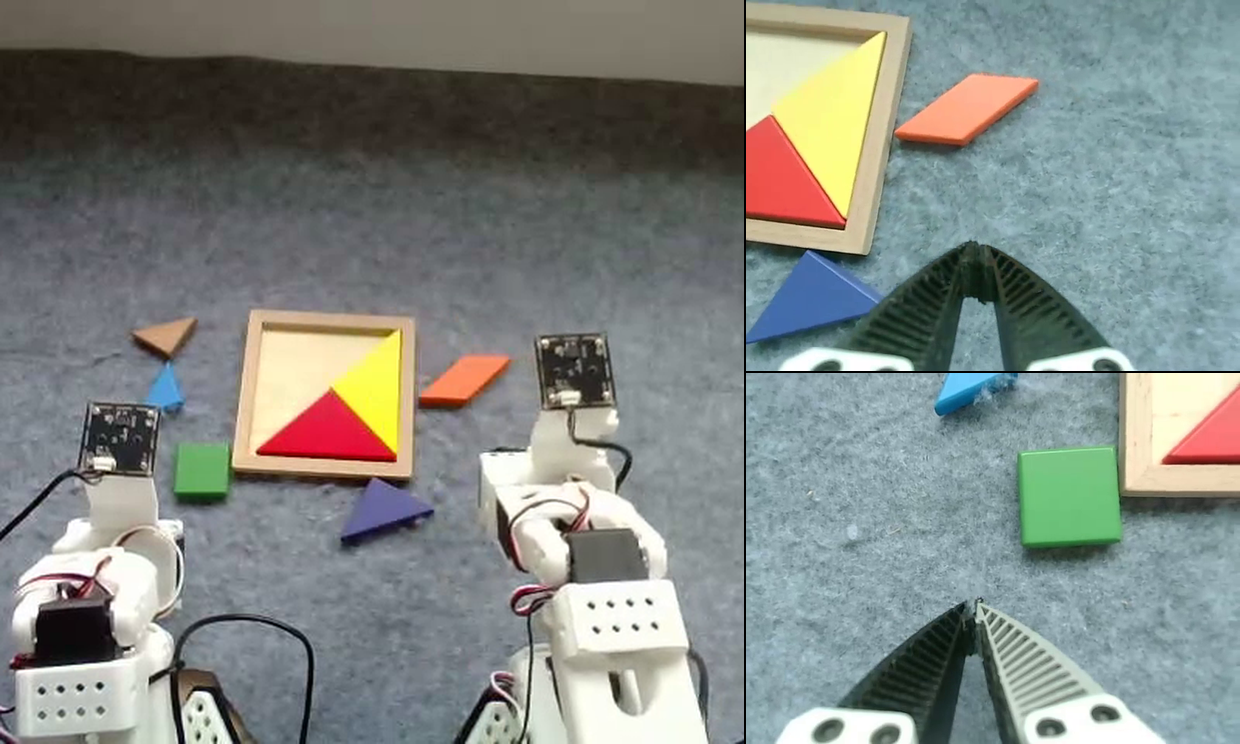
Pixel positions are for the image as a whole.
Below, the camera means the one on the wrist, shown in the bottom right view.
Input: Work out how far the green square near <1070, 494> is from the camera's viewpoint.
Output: 12.5 cm.
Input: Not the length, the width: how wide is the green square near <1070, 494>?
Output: 3.6 cm.
